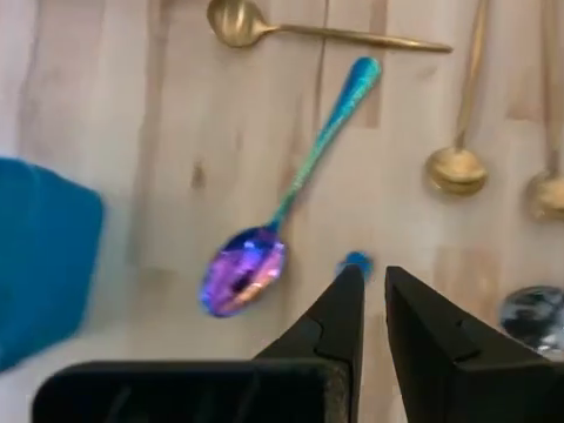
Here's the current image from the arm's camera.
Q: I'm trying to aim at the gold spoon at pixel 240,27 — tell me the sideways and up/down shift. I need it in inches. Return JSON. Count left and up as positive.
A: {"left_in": 3.3, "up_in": 3.5}
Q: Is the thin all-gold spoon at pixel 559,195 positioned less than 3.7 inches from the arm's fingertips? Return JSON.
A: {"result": false}
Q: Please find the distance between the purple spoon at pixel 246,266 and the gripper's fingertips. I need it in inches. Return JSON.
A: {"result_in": 5.8}
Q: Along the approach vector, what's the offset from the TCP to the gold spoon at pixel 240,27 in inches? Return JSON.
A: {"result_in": 8.2}
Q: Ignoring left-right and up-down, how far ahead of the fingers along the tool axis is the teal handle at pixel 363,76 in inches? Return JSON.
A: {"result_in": 7.6}
